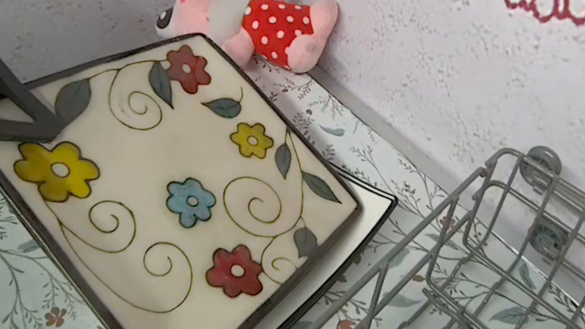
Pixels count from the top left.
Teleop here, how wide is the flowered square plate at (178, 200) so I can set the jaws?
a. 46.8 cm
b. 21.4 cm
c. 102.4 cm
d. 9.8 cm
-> b
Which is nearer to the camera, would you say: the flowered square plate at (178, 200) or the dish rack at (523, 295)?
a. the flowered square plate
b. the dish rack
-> a
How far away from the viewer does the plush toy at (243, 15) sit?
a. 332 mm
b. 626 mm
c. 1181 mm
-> b
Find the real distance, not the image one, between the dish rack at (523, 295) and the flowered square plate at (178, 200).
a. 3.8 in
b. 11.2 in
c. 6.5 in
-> b
